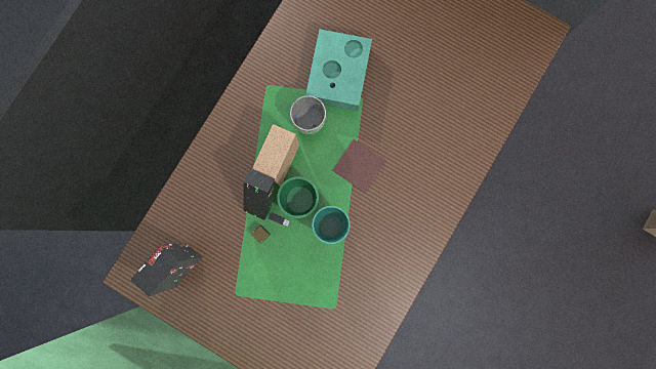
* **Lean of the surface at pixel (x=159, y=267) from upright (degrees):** 90
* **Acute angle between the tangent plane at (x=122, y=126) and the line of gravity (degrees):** 0
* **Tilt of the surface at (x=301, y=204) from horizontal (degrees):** 1
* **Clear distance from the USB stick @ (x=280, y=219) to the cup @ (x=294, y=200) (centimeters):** 1.8
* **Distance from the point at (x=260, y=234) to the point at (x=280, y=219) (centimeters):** 5.4
